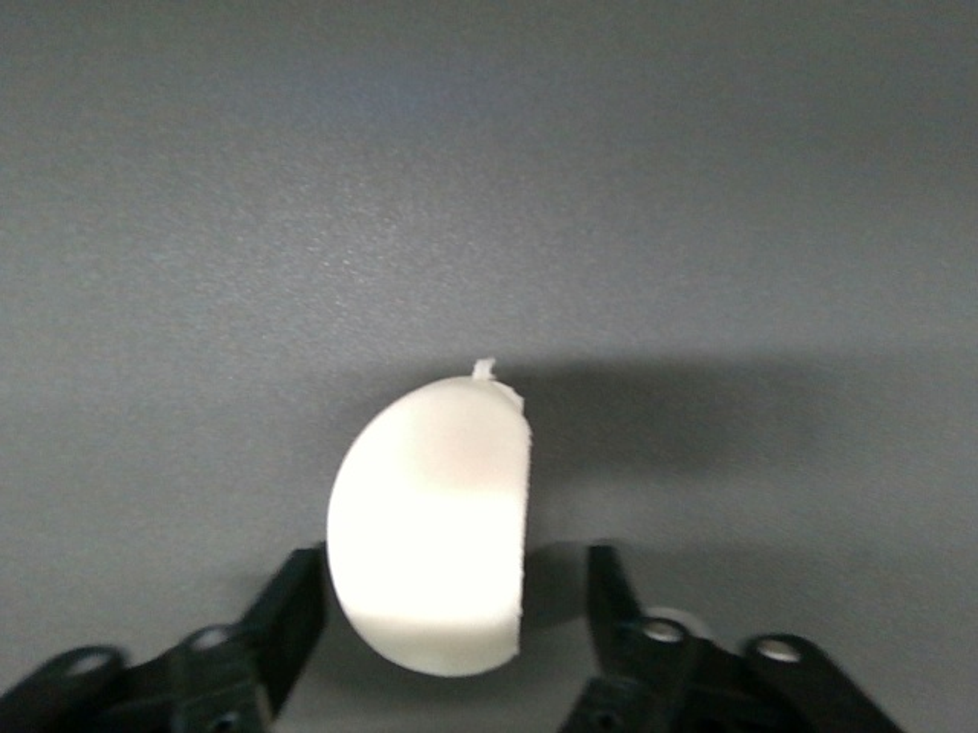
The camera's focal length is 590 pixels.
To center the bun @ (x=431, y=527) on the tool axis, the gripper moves 0.0 inches to the left and 1.5 inches up.
